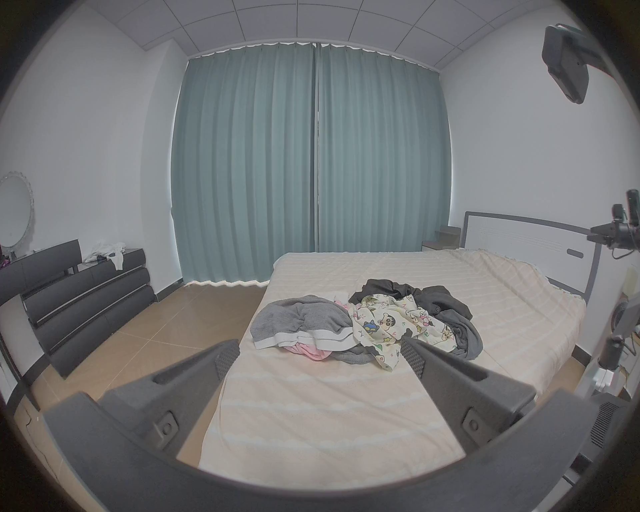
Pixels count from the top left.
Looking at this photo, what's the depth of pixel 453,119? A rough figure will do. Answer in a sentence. The camera is separated from pixel 453,119 by 1455 mm.
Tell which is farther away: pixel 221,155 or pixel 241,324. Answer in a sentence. Out of pixel 221,155 and pixel 241,324, the one further from the camera is pixel 221,155.
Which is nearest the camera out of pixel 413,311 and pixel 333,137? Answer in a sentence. Of pixel 413,311 and pixel 333,137, nearest the camera position is pixel 413,311.
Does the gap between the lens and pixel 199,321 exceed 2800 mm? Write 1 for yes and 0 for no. 0
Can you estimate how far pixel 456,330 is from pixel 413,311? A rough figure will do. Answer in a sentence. The direct distance between pixel 413,311 and pixel 456,330 works out to 142 mm.
